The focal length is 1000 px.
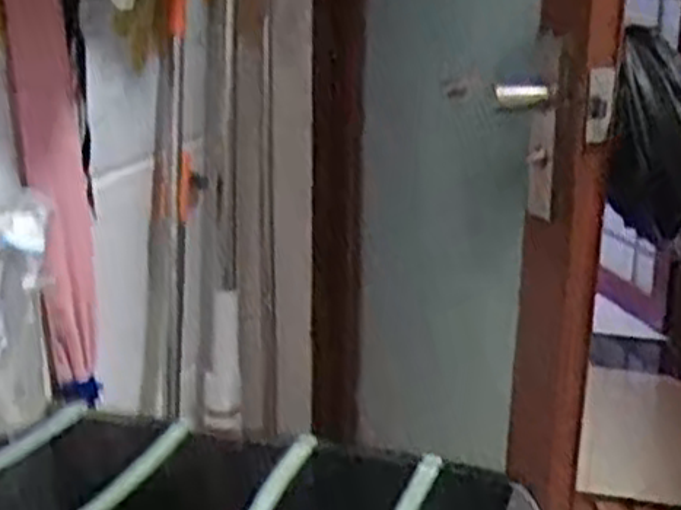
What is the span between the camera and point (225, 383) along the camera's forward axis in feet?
4.957

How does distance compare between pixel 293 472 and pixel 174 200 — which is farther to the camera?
pixel 174 200

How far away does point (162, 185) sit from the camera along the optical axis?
125.9cm

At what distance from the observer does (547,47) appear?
84.8 centimetres

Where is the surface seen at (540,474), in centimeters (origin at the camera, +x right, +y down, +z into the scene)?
(18.9, 20.8, 93.3)

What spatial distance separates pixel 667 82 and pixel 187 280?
796mm

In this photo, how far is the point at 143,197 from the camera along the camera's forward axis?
1.229m

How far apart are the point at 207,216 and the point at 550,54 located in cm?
67.7

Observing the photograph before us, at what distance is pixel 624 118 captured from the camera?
2.650 ft

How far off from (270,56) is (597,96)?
2.461ft

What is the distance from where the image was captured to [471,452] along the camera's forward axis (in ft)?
5.690

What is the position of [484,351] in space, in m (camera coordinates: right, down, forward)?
(0.234, 0.157, 1.606)

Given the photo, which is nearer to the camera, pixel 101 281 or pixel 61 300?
pixel 61 300

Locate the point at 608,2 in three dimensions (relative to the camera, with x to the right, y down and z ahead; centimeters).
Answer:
(20.7, -19.6, 76.5)

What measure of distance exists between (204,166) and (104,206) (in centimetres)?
20.3

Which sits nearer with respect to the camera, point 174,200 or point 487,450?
point 174,200

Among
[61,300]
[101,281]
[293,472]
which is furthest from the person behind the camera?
[101,281]

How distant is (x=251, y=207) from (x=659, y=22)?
831 mm

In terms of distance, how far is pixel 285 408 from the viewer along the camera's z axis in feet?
5.772

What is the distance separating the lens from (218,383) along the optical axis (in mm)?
1499

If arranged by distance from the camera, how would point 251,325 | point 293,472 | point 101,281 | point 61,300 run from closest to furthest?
point 293,472, point 61,300, point 101,281, point 251,325

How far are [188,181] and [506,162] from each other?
416 mm

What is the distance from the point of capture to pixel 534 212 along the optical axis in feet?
2.819
